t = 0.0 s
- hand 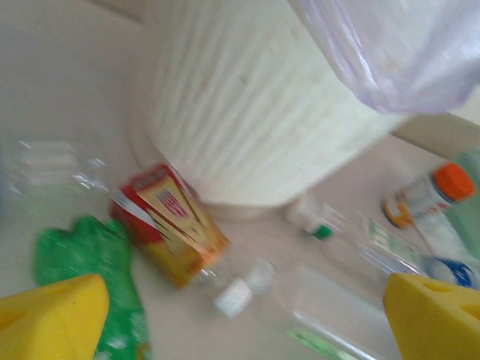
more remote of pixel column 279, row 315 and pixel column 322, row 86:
Pixel column 279, row 315.
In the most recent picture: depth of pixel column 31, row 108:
28.1 centimeters.
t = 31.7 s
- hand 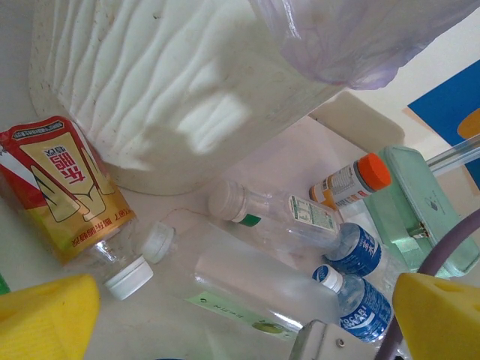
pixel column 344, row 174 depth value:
42.2 centimeters.
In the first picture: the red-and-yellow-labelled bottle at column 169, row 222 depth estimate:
22.1 centimeters.
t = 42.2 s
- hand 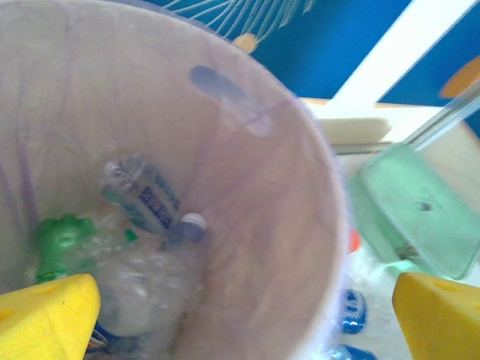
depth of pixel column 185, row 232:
36.2 centimeters.
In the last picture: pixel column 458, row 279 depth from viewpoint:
48.7 centimeters.
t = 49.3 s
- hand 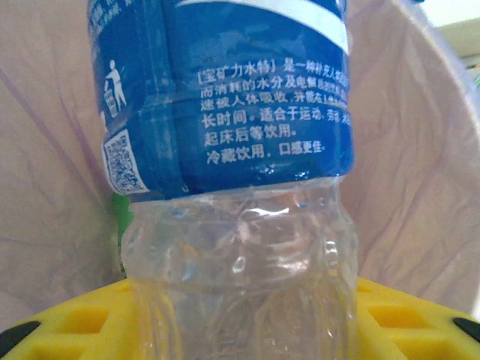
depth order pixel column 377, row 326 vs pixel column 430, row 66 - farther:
Pixel column 430, row 66.
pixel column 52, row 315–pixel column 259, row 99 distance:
6.8 centimeters.
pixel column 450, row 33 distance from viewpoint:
51.5 centimeters.
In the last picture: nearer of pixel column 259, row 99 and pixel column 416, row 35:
Pixel column 259, row 99.
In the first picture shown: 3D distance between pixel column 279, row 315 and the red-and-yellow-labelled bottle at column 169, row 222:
14.3 centimeters.
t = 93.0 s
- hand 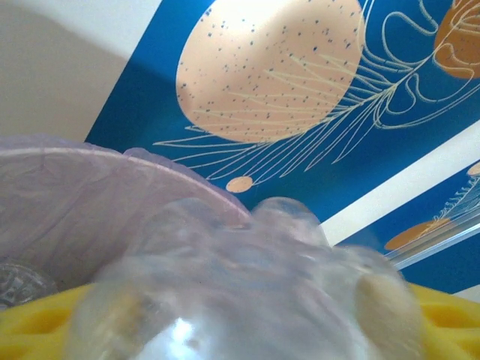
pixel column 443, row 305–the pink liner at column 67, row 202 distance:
18.0 centimeters.
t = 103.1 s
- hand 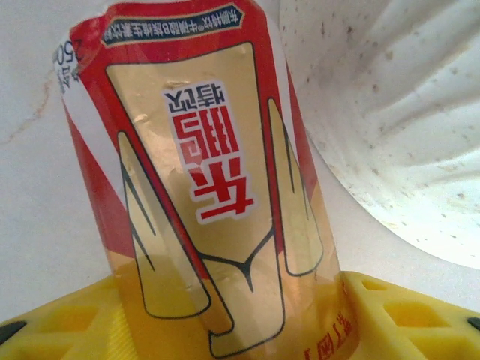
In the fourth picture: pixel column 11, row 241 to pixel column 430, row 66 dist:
26.6 centimeters.
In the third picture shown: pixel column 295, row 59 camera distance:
44.5 centimeters.
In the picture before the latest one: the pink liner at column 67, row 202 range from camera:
17.0 centimeters.
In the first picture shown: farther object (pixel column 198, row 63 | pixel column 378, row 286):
Pixel column 378, row 286.
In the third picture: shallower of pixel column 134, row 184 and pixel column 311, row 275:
Pixel column 311, row 275.
